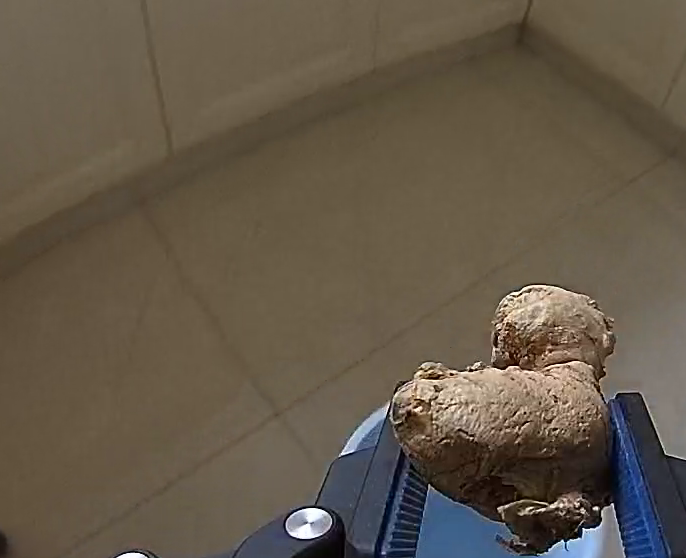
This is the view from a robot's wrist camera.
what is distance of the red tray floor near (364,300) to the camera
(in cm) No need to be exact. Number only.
not in the image

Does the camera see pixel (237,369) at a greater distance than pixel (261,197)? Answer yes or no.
no

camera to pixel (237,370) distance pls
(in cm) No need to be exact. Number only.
96

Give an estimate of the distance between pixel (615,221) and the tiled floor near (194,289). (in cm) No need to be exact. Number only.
77

